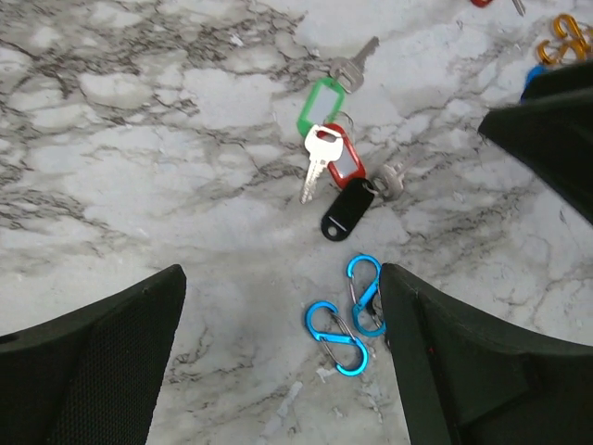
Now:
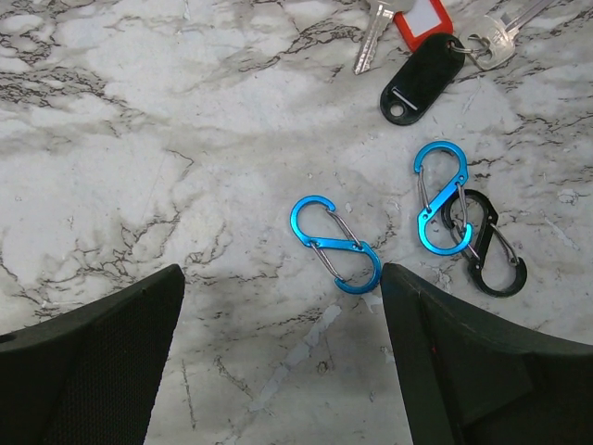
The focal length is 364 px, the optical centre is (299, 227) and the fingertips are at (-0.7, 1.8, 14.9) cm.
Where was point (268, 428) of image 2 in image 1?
out of view
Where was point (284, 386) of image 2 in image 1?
out of view
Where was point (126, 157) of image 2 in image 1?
[110, 275]
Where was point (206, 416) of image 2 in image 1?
out of view
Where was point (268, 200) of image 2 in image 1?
[242, 304]
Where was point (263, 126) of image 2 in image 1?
[234, 244]
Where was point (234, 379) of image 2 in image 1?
out of view
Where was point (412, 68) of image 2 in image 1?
[341, 200]
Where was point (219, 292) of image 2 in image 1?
[205, 385]
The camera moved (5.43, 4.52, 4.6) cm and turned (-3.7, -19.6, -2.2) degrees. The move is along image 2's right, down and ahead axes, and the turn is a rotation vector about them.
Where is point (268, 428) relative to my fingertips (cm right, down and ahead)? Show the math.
Match in image 1: out of view, so can't triangulate
Depth ≈ 16.6 cm
Right of the camera ≈ -1.5 cm
Down from the camera ≈ 9.3 cm
Offset = (right, down, depth) - fingertips = (-1.5, 9.3, 16.6) - (-0.7, 1.8, 14.9) = (-0.8, 7.5, 1.7) cm
Between the fingers? no
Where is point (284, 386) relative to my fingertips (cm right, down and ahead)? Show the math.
Match in image 1: out of view, so can't triangulate
Depth ≈ 16.7 cm
Right of the camera = (x - centre x) * depth / focal length = (284 - 299) * 16.7 / 364 = -0.7 cm
Down from the camera = (y - centre y) * depth / focal length = (386 - 227) * 16.7 / 364 = 7.3 cm
Offset = (right, down, depth) - fingertips = (-0.7, 7.3, 16.7) - (-0.7, 1.8, 14.9) = (0.0, 5.5, 1.8) cm
Between the fingers? no
